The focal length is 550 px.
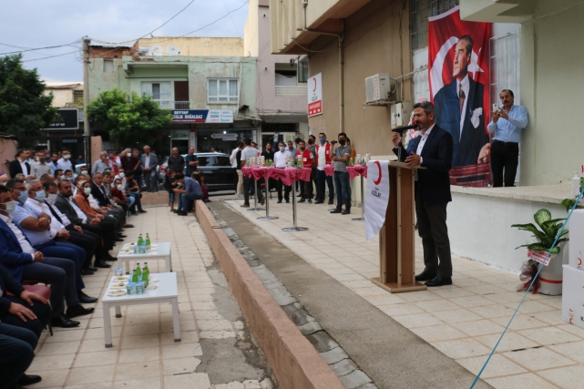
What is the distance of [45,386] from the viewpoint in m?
4.10

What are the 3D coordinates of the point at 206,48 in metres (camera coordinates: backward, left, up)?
(-41.63, 6.48, 11.03)

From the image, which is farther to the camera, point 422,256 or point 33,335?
point 422,256

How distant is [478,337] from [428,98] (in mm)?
7307

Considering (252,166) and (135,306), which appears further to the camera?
(252,166)

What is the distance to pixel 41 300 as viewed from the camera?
4.34 meters

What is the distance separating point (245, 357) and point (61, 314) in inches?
79.3

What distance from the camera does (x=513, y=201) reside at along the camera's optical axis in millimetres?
6186

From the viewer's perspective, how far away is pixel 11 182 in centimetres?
629

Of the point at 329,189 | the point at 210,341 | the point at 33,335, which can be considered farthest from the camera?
the point at 329,189

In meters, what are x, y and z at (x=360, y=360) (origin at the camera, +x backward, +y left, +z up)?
(-3.83, -0.47, -1.15)

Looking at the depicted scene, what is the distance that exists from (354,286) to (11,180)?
405 cm

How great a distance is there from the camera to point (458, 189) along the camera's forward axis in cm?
732

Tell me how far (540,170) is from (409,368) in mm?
4819

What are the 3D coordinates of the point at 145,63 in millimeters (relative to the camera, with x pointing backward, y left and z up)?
(-33133, 8814, 7886)

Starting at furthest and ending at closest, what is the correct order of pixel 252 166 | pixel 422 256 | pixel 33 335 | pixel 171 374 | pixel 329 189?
pixel 329 189, pixel 252 166, pixel 422 256, pixel 171 374, pixel 33 335

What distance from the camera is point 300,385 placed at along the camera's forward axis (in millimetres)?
3485

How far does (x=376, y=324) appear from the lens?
4.55m

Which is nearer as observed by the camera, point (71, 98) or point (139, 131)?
point (139, 131)

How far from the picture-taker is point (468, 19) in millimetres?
7529

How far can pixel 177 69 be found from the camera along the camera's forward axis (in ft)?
111

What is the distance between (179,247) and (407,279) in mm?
5776

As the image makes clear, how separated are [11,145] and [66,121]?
11897 millimetres
